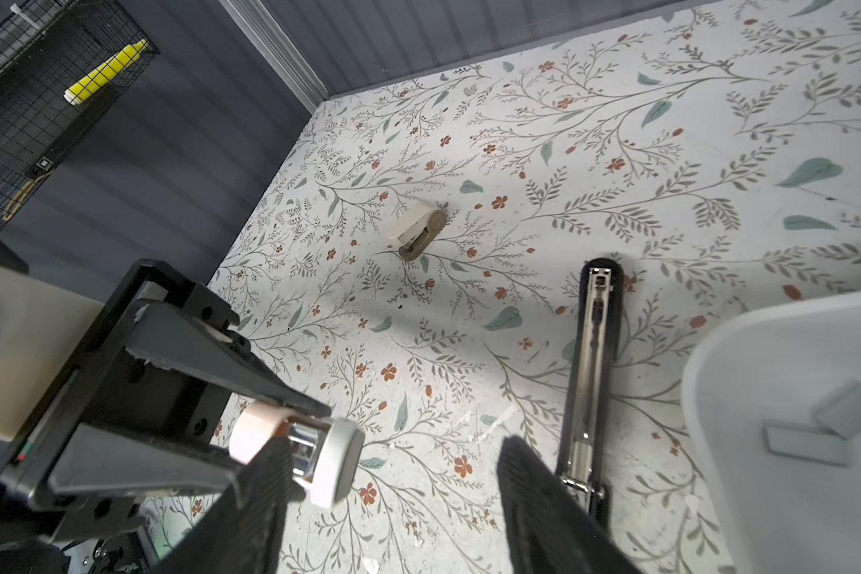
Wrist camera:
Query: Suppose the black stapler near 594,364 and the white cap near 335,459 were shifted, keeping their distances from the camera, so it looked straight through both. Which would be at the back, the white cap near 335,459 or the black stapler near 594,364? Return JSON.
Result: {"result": "the black stapler"}
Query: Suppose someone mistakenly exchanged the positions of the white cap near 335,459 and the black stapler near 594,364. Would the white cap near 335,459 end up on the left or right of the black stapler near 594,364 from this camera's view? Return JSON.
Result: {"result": "right"}
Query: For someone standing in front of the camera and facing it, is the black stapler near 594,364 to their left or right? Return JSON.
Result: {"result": "left"}
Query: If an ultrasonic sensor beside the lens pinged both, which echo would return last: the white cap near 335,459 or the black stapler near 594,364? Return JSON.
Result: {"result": "the black stapler"}
